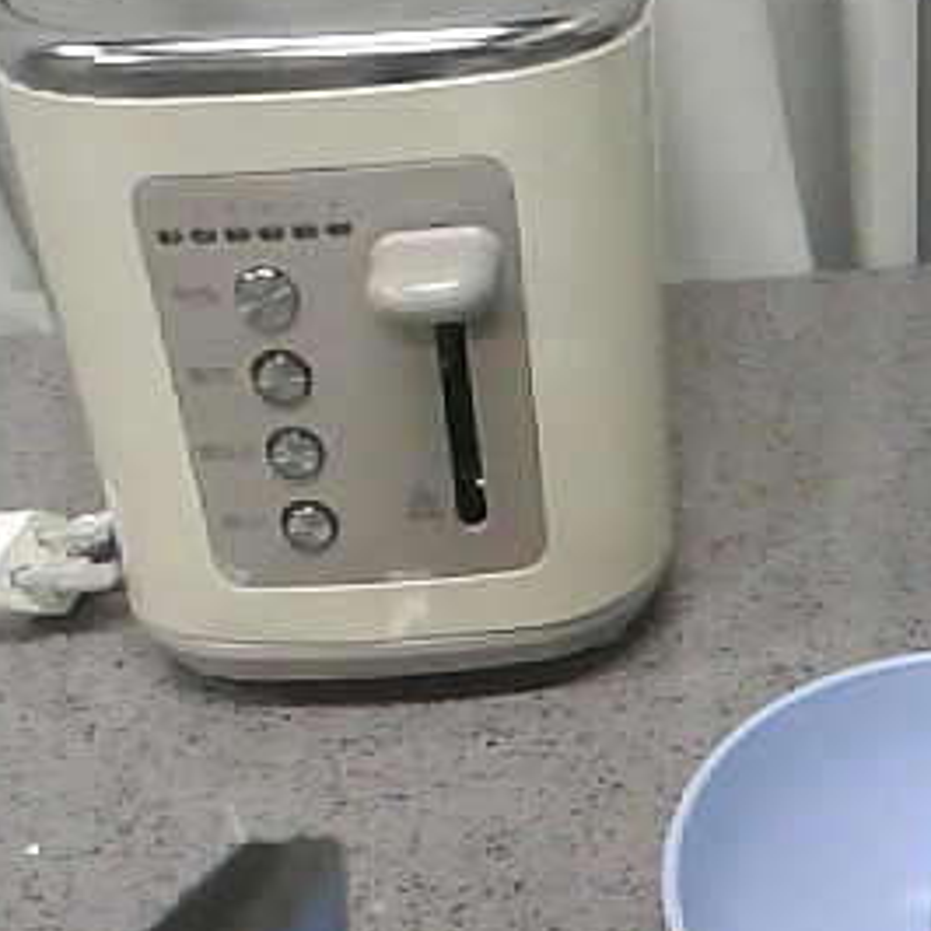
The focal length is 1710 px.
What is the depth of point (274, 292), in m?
0.386
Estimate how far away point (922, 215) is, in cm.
68.8
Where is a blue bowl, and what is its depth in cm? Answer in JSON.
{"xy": [810, 827], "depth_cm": 37.2}
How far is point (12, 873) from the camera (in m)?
0.417
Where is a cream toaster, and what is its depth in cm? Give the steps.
Location: (327, 68)
Edge pixels: (45, 272), (656, 224)
Size in the image = sqrt((656 - 45)**2 + (272 - 224)**2) = 613 px
Physical size ~ 14.2 cm
Distance = focal length * physical size / size in the image = 1710 * 14.2 / 613 = 39.6 cm
